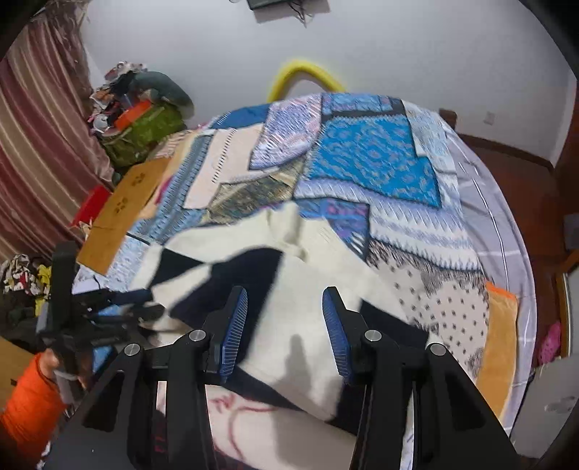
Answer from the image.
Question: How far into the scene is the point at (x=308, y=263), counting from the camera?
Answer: 250 mm

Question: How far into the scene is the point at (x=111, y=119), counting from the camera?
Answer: 1129 mm

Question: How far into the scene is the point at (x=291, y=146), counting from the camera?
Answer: 520 mm

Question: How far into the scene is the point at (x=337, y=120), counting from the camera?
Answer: 496 mm

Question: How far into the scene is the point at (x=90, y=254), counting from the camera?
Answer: 606 mm

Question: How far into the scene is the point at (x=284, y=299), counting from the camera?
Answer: 216 mm

